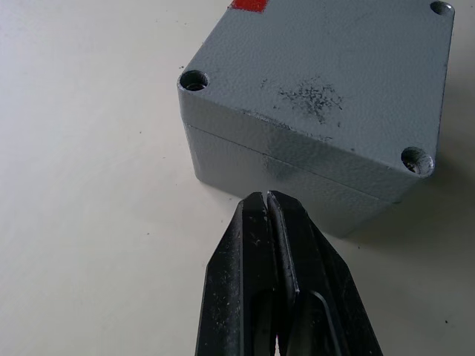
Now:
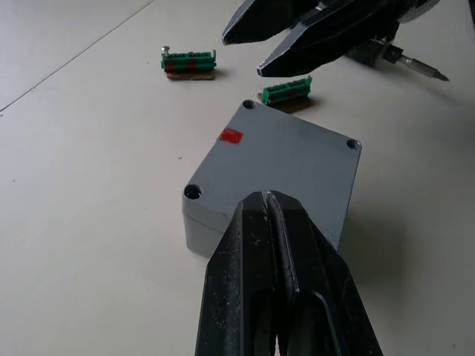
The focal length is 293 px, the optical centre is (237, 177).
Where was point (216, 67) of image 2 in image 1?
out of view
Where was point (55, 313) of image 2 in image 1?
[27, 271]
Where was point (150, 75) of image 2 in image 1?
out of view
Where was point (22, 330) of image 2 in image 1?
out of view
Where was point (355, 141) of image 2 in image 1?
[444, 3]
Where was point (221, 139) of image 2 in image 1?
[234, 6]
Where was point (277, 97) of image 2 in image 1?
out of view
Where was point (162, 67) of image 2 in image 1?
out of view
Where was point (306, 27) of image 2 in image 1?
out of view
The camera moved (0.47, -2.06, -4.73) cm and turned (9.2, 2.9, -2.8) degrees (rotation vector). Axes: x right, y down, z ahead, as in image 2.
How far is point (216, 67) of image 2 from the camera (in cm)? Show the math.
Same point in image 1: out of view, so can't triangulate
Depth by eye ≈ 28.2 cm
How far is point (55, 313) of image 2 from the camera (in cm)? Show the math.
Same point in image 1: (27, 271)
Lens distortion: small
With the camera's turn undone = (27, 271) rotated by (-9.2, -2.9, 2.8) degrees = (-18, 319)
Shift in x = -18 − 55 = -73 px
Pixels from centre = -18 − 237 = -255 px
Depth = (focal length × move right − pixels from centre × move ahead) ÷ shift = (293 × 0.47 − (-255) × (-4.73)) ÷ (-73) = (137.71 − 1206.15) ÷ (-73) = -1068.44 ÷ (-73) = 14.6 cm
